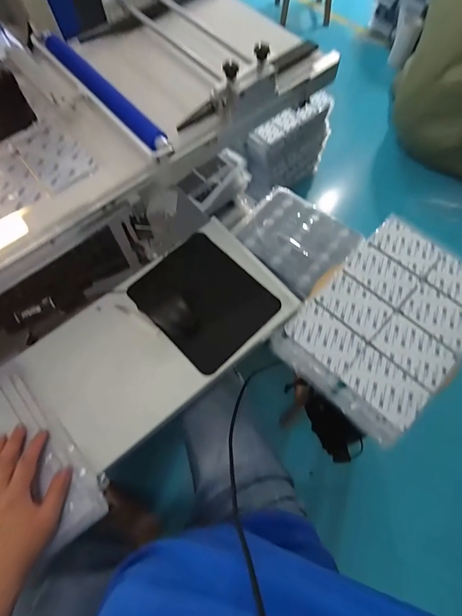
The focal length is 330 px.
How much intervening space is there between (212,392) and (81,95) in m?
0.524

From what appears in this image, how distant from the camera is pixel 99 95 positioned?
52.8 cm

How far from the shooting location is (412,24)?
1.795 m

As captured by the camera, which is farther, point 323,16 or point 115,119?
point 323,16

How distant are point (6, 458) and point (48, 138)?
47.0 cm

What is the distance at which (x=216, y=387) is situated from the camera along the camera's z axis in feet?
1.933

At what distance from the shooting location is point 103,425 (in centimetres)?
50.3

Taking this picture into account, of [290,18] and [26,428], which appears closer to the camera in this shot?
[26,428]

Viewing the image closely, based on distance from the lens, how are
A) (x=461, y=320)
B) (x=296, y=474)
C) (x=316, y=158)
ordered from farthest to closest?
1. (x=316, y=158)
2. (x=296, y=474)
3. (x=461, y=320)

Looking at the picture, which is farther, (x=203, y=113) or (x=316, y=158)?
(x=316, y=158)

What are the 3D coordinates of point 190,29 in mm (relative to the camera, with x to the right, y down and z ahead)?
(-73, -493, 591)

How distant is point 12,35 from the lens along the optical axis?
2.925 ft

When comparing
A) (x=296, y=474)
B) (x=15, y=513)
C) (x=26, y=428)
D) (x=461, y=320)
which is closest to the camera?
(x=15, y=513)

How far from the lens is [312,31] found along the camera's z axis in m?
2.151

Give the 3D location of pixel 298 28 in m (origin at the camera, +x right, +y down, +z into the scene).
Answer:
(0.441, -1.842, 2.196)

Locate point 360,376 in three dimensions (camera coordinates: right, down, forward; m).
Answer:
(0.208, 0.110, 0.535)

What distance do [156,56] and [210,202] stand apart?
1.220ft

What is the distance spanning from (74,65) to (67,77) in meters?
0.034

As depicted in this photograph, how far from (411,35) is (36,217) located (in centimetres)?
229.8

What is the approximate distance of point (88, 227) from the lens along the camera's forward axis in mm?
485

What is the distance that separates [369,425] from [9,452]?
525mm

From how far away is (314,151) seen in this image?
4.607 ft

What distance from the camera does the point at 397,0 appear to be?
1.832 m
